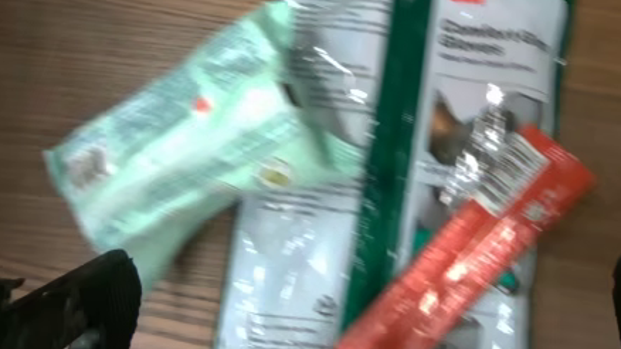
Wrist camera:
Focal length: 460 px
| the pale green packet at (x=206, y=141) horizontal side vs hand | left |
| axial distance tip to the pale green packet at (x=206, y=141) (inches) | 3 |
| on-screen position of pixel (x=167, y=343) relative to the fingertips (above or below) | below |
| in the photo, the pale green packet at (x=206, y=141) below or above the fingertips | above |
